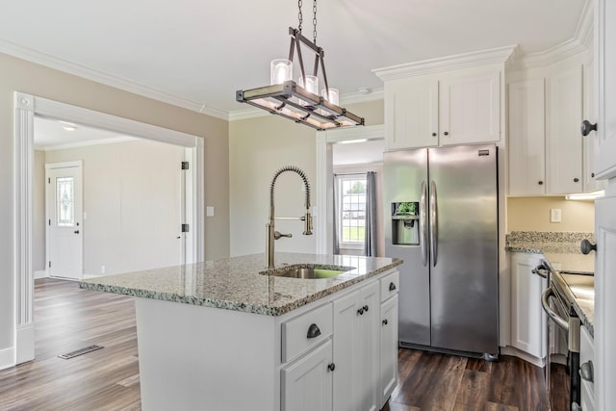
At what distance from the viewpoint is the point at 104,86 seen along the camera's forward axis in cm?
373

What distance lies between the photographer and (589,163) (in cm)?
284

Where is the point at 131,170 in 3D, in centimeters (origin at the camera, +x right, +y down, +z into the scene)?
(-279, -55, 645)

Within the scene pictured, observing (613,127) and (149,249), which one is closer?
(613,127)

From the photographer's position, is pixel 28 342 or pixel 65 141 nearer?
pixel 28 342

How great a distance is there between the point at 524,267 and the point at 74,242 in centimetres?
686

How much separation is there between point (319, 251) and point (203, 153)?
178cm

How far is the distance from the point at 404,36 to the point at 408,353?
8.10 feet

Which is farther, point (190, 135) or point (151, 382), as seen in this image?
point (190, 135)

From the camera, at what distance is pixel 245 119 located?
5.07 metres

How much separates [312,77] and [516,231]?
8.16ft

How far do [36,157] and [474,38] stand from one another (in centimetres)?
759

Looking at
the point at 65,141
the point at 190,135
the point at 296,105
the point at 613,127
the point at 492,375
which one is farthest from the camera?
the point at 65,141

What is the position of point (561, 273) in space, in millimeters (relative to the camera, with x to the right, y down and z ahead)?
(1178, 317, 1896)

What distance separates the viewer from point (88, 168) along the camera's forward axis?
274 inches

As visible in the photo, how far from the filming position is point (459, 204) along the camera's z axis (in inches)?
127

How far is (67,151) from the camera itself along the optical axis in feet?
23.7

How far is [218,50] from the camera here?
125 inches

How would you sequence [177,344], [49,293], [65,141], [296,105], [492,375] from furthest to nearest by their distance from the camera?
1. [65,141]
2. [49,293]
3. [492,375]
4. [296,105]
5. [177,344]

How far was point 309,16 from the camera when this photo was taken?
262cm

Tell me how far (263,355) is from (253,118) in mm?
4008

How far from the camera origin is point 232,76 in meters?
3.76

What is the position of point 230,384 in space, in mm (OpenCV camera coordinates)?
(-271, 626, 1426)
